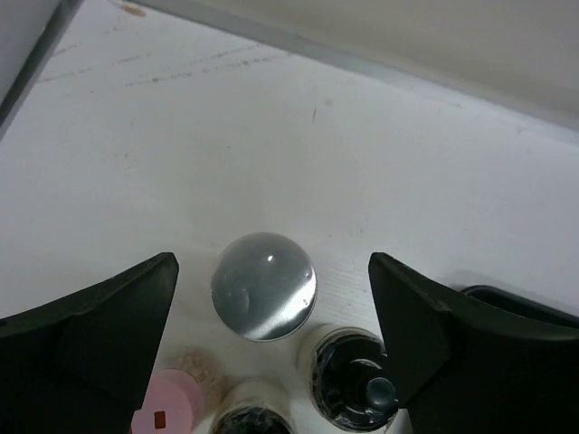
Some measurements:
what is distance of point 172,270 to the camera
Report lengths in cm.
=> I'd say 15 centimeters.
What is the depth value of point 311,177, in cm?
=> Around 36 centimeters.
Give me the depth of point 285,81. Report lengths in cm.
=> The camera is 38 centimeters from point 285,81.
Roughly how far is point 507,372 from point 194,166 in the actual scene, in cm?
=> 34 centimeters
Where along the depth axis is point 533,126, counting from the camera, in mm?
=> Somewhere near 391 millimeters.
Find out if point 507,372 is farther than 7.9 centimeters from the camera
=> no
